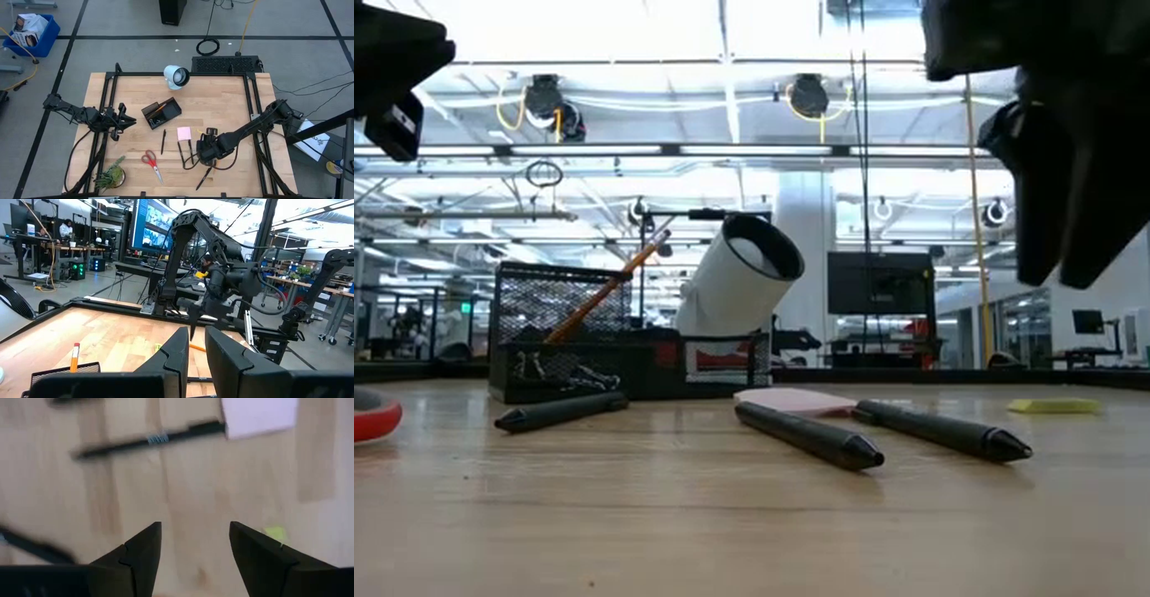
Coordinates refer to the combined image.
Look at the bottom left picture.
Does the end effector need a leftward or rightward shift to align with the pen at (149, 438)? left
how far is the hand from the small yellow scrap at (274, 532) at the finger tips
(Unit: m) Looks like 0.13 metres.
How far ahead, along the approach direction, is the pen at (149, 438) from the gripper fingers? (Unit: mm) Approx. 70 millimetres.
